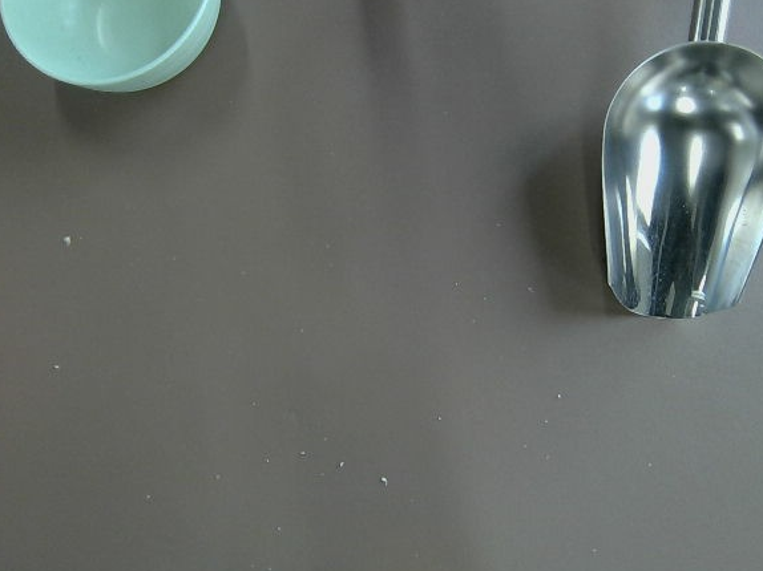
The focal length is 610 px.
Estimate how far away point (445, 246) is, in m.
0.373
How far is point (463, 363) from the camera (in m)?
0.364
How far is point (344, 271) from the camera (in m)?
0.379
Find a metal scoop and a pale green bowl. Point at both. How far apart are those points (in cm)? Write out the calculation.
Metal scoop: pixel (699, 128), depth: about 33.9 cm
Pale green bowl: pixel (105, 15), depth: about 40.1 cm
Gap in the image plane: about 36.7 cm
Depth gap = 40.1 - 33.9 = 6.2 cm
Distance = sqrt(gap in the image plane^2 + depth gap^2) = sqrt(36.7^2 + 6.2^2) = 37.2 cm
